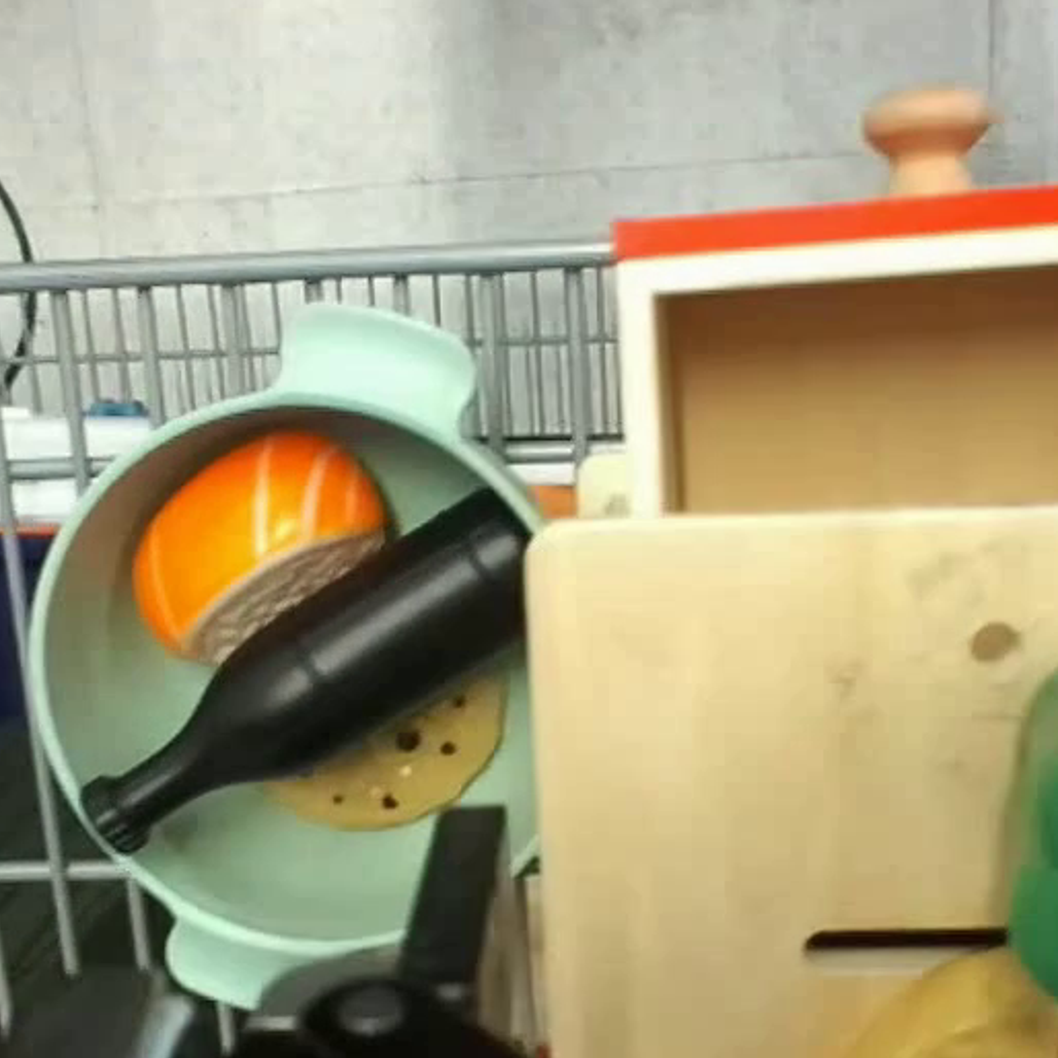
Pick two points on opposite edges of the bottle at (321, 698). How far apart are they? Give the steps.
True span ≈ 3.1 cm
Edge pixels: (272, 620), (351, 746)
Span in pixels = sqrt((351 - 272)^2 + (746 - 620)^2) = 149 px
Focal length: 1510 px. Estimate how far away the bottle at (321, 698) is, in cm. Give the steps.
Depth = focal length * true span / span in pixels = 1510 * 3.1 / 149 = 31.4 cm
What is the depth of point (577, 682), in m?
0.250
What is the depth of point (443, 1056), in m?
0.107
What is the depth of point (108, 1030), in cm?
10.7
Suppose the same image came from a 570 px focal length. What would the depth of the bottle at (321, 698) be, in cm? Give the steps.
Depth = focal length * true span / span in pixels = 570 * 3.1 / 149 = 11.9 cm
